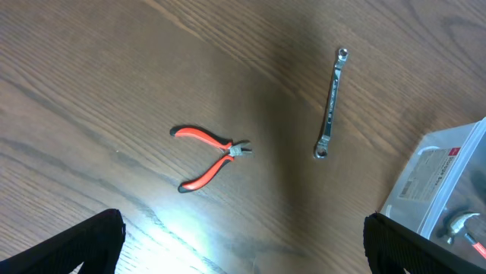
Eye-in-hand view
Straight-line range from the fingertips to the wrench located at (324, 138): twenty-eight centimetres.
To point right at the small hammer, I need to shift thirty centimetres to the right and nineteen centimetres down.
